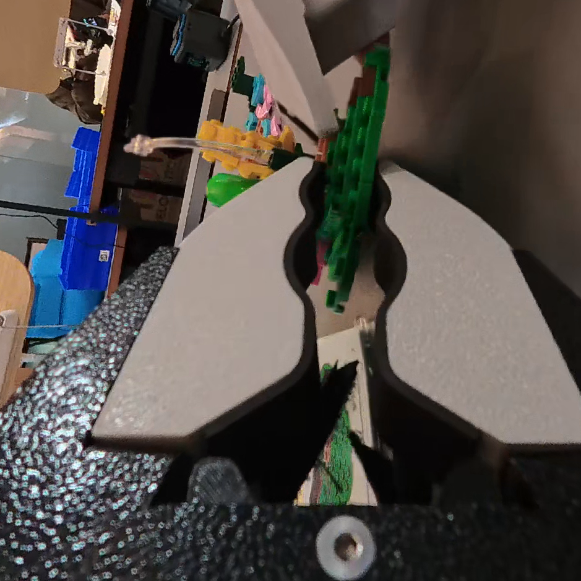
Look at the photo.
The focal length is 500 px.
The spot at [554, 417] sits 2.6 inches from the camera.
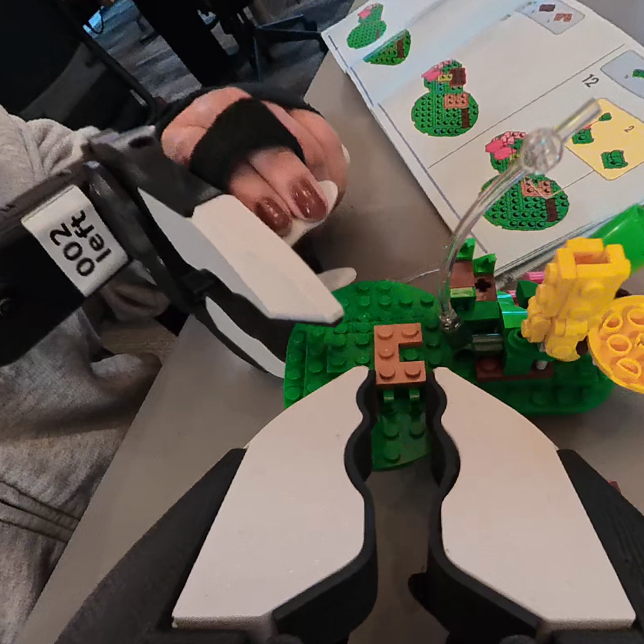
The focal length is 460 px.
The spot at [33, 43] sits 69.2 inches from the camera.
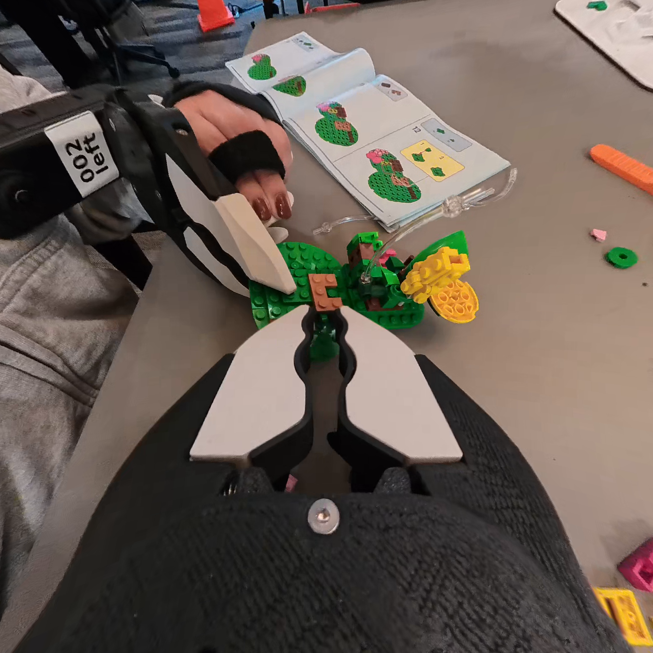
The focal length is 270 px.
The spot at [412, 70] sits 12.5 inches from the camera.
